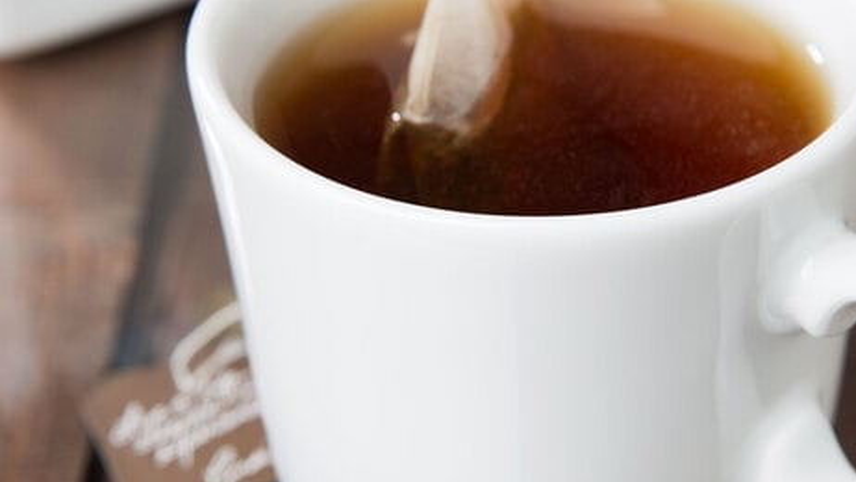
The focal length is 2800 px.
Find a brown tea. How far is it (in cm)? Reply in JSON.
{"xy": [560, 97], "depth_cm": 35.9}
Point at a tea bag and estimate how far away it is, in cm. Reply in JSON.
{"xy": [453, 71], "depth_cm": 35.2}
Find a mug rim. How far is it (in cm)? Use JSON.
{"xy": [692, 204], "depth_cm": 30.5}
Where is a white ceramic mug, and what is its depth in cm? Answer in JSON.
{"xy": [590, 336], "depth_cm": 31.2}
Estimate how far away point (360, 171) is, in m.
0.343
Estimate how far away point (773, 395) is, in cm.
33.2
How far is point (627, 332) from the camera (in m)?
0.313
